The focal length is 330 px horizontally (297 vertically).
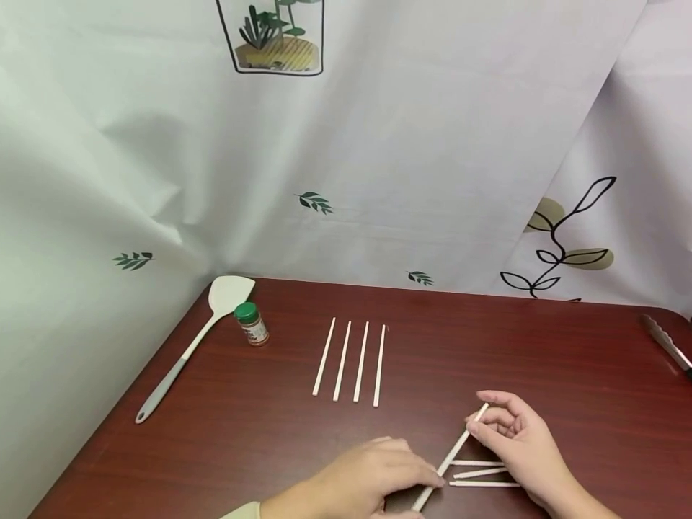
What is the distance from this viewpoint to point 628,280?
1.869 feet

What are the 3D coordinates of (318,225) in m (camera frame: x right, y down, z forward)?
(-0.049, -0.068, 0.611)

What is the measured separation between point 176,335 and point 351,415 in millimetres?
375

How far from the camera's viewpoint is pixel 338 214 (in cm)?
58.5

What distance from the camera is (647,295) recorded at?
57.8 cm

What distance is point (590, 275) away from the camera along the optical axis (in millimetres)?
593

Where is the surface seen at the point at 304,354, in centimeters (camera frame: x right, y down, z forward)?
(-7.4, 18.9, 60.7)

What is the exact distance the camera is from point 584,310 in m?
0.65

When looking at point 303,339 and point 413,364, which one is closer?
point 413,364

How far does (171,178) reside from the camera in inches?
21.61

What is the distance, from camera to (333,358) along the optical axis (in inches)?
23.47

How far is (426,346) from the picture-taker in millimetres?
603

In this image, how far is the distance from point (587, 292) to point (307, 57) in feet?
2.21

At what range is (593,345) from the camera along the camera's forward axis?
572 millimetres

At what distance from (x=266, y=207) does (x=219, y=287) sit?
0.24 meters

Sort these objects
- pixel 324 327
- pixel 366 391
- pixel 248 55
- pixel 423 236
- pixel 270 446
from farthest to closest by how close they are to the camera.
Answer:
pixel 324 327 → pixel 423 236 → pixel 366 391 → pixel 270 446 → pixel 248 55

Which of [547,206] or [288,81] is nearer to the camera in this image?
[288,81]

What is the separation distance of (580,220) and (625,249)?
109mm

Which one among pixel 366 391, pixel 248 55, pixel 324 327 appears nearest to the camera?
pixel 248 55

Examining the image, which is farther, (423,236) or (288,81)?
(423,236)

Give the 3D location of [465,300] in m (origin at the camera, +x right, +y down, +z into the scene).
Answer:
(0.266, 0.102, 0.716)

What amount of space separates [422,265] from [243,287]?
0.37 m

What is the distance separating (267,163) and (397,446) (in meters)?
0.47
